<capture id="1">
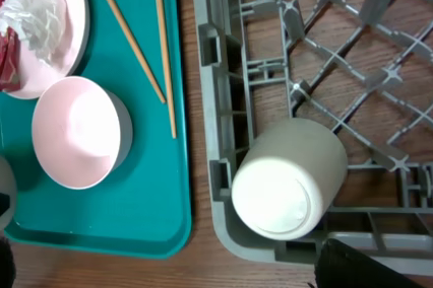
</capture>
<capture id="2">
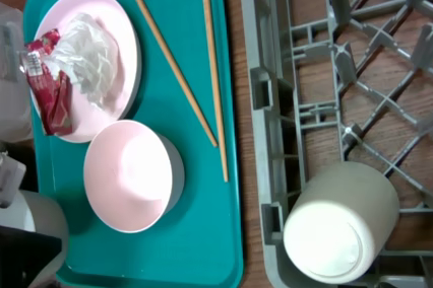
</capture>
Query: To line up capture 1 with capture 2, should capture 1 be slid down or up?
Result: down
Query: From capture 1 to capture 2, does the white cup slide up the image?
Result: no
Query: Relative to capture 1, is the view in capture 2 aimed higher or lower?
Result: higher
